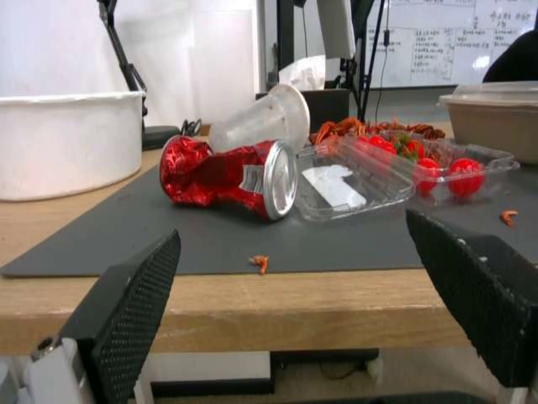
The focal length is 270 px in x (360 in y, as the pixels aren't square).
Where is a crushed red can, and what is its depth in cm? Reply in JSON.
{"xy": [255, 175], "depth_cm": 23.9}
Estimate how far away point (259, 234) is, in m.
0.225
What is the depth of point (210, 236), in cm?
22.6
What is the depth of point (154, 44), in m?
0.726
